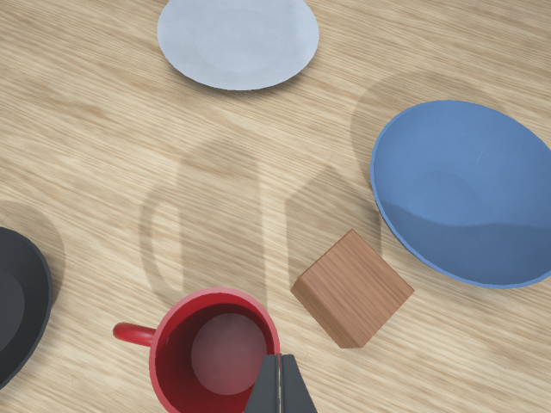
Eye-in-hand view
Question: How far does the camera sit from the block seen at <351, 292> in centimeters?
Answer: Close to 23.4 centimetres.

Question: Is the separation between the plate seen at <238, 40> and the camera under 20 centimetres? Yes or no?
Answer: No.

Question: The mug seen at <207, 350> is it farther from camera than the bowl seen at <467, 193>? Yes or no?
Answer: No.

